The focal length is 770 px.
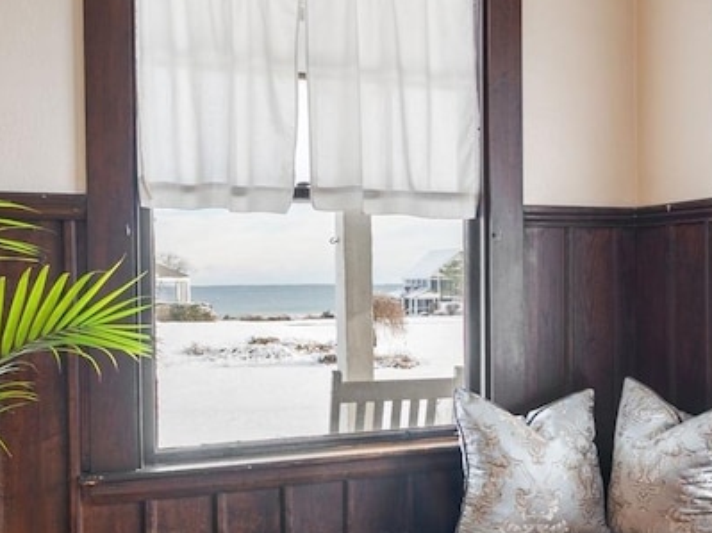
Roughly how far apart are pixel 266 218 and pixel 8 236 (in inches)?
29.7

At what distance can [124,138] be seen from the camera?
2.37m

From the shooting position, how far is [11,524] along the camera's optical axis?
227 cm

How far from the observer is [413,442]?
8.63 feet

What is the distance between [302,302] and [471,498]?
2.78 feet

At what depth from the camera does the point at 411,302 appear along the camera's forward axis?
270 centimetres

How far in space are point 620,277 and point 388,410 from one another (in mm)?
1014

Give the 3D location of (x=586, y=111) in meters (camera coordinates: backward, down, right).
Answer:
(-2.82, -0.58, 0.86)

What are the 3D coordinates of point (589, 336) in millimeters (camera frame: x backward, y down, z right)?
(-2794, 259, 873)

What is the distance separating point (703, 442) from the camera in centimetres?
217

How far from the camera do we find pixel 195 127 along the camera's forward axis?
2.44 metres

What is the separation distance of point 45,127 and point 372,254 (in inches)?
42.2

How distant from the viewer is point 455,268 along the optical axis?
9.06 ft

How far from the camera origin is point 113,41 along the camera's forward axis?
2.36 metres

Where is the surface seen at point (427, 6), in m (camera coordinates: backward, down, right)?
(-2.65, -0.89, 0.25)

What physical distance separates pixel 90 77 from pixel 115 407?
98 cm

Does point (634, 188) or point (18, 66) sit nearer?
point (18, 66)

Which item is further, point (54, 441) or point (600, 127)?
point (600, 127)

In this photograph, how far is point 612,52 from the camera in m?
2.85

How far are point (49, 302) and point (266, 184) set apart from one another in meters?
0.82
